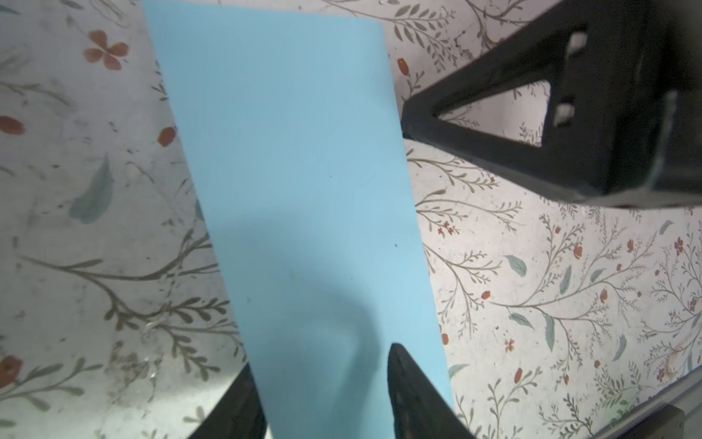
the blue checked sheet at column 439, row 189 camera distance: no blue checked sheet visible
